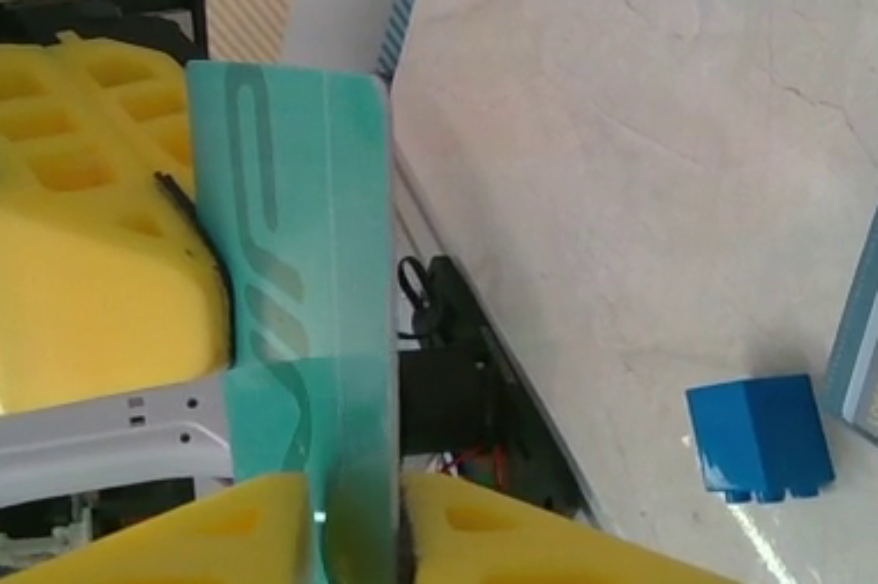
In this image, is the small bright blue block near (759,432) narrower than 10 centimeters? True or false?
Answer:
true
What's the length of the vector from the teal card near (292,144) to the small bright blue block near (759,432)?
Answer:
29.3 centimeters
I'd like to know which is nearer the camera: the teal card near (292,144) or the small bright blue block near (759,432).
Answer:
the teal card
